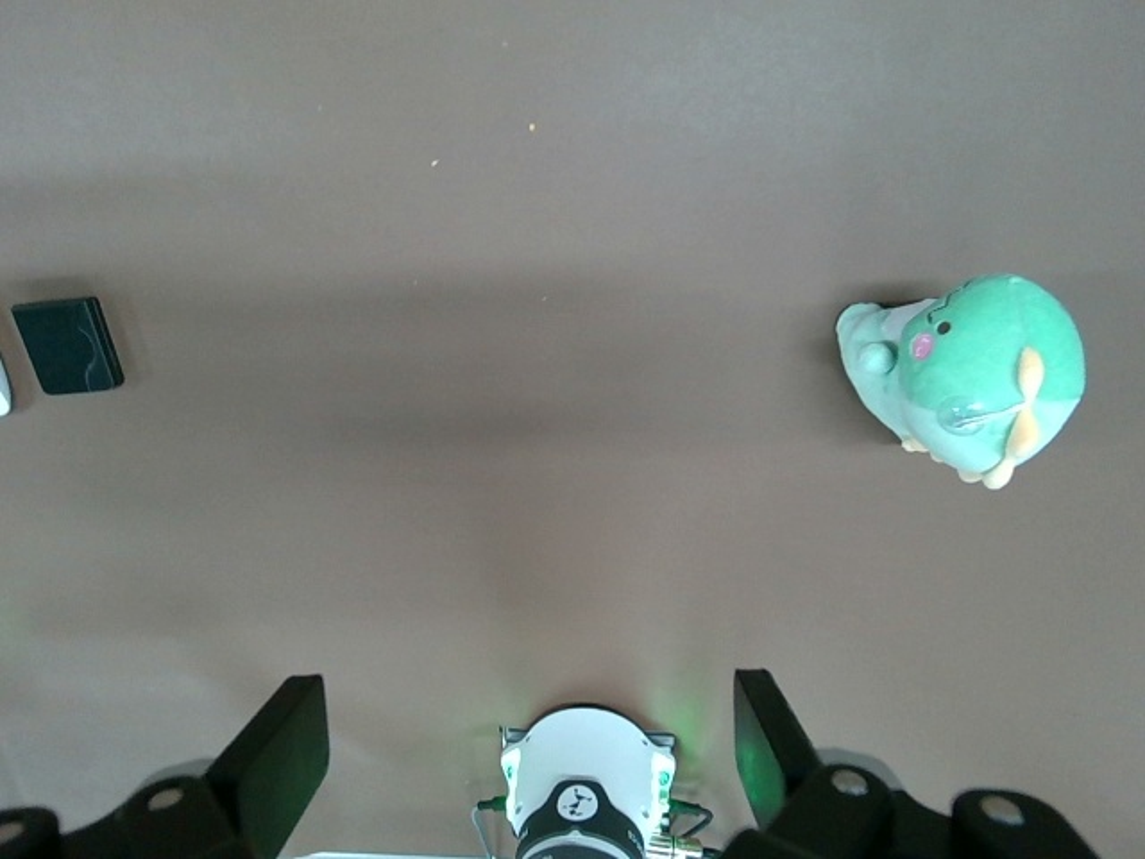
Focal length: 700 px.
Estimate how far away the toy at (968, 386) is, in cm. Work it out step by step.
Real size ≈ 12.6 cm
Edge pixels: (949, 293), (990, 488)
Size in the image = sqrt((990 - 949)^2 + (488 - 293)^2) = 199 px
Depth = focal length * real size / size in the image = 700 * 12.6 / 199 = 44.3 cm
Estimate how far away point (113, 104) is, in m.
0.55
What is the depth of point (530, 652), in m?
0.71
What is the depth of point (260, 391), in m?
0.63
